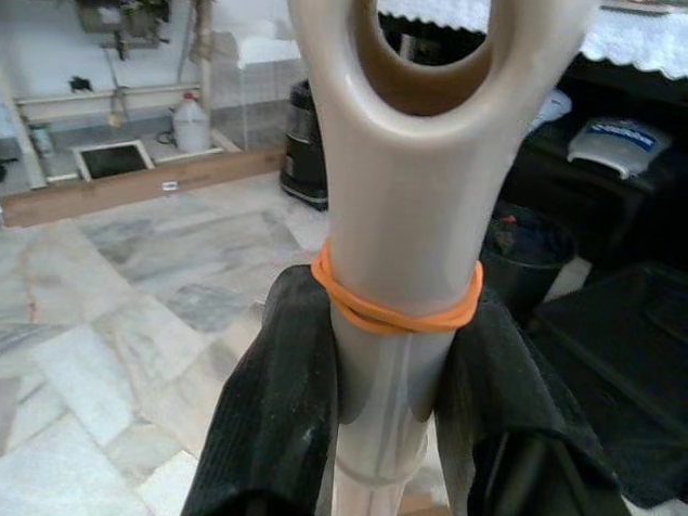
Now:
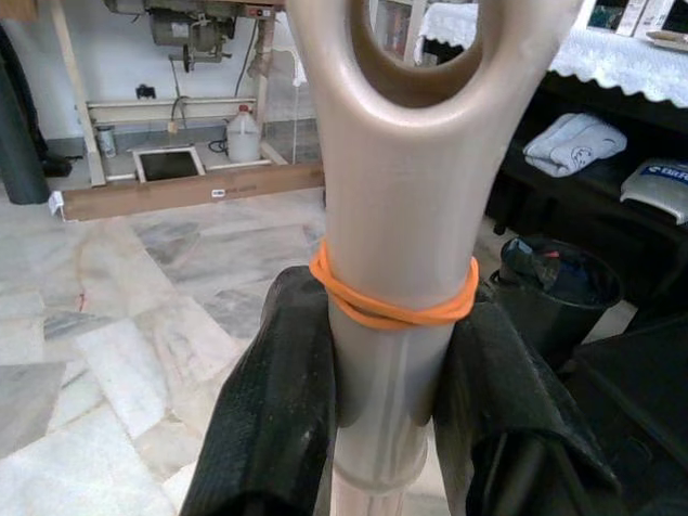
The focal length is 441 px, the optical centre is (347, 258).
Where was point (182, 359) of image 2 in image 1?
[147, 359]
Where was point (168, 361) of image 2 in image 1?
[132, 363]
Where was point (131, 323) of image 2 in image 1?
[89, 328]
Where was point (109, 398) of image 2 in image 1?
[72, 408]
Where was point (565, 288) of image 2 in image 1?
[522, 251]
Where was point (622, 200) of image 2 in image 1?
[570, 159]
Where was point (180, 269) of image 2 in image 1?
[136, 268]
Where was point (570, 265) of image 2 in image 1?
[526, 228]
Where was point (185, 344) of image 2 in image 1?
[149, 344]
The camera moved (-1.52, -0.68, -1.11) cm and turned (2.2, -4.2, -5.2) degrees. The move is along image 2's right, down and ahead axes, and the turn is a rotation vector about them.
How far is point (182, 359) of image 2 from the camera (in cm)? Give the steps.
Same point in image 1: (147, 359)
Lens distortion: small
Without the rotation = (147, 359) rotated by (-2.2, 4.2, 5.2) degrees = (174, 357)
Parallax in x = 174 - 182 = -8 px, too small to triangulate
Depth ≈ 107.5 cm
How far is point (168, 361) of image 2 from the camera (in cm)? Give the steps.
Same point in image 1: (132, 363)
Lens distortion: small
Without the rotation = (132, 363) rotated by (-2.2, 4.2, 5.2) degrees = (160, 359)
Parallax in x = 160 - 168 = -8 px, too small to triangulate
Depth ≈ 106.5 cm
